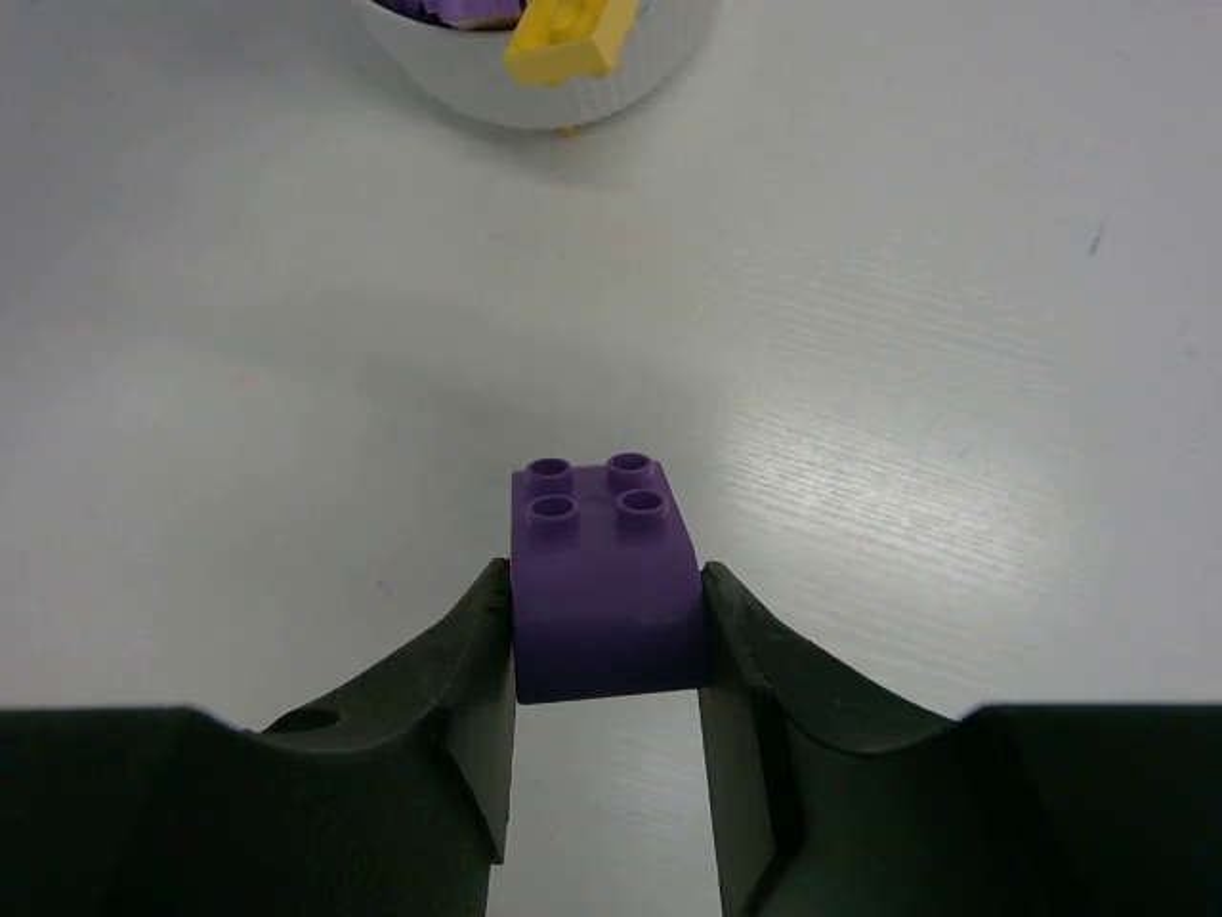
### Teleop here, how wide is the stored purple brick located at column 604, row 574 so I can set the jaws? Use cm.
3.1

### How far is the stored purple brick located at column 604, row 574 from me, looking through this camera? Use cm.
12.7

